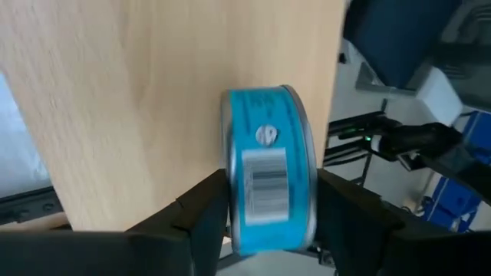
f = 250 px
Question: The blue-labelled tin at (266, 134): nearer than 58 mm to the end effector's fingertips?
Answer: yes

